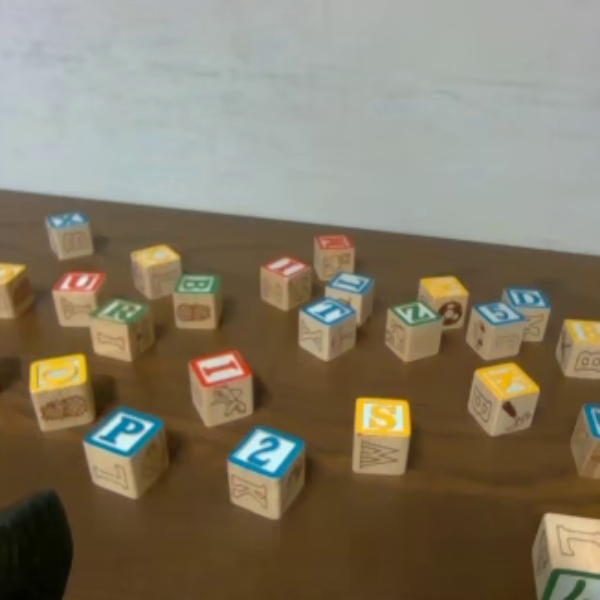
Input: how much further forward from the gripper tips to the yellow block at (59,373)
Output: 22.5 cm.
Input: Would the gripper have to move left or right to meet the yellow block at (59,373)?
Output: Left.
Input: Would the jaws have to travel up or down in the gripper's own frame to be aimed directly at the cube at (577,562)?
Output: Down.
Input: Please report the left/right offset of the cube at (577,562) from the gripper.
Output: 9.1 cm right.
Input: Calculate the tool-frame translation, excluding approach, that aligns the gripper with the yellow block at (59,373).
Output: 17.6 cm left / 9.3 cm down.
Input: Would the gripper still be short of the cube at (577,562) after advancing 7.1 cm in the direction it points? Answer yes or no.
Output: Yes.
